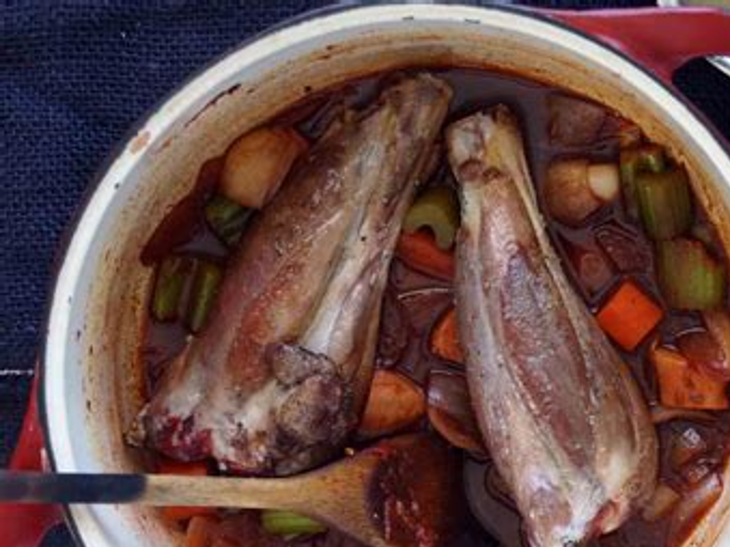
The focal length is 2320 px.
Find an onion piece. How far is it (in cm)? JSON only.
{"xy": [259, 164], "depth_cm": 88.4}
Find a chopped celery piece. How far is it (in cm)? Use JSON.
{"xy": [203, 293], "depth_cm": 89.6}
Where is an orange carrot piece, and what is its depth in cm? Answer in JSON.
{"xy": [688, 382], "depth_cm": 89.1}
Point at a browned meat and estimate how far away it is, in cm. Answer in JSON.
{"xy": [541, 354], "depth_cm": 86.9}
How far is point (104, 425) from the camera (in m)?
0.87
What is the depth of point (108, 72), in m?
0.95
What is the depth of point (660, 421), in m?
0.90
